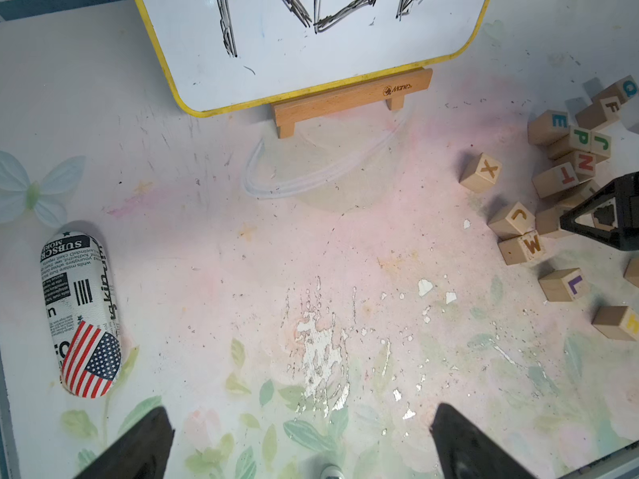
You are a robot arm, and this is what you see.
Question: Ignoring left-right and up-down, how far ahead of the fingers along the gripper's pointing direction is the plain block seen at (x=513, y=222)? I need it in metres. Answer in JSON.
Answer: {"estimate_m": 0.245}

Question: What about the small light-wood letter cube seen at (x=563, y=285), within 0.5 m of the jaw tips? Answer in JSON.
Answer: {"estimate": true}

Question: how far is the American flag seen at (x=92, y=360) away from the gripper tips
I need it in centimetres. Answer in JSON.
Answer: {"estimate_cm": 27.1}

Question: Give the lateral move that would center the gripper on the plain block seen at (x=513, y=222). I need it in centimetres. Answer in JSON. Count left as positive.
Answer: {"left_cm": -25.7}

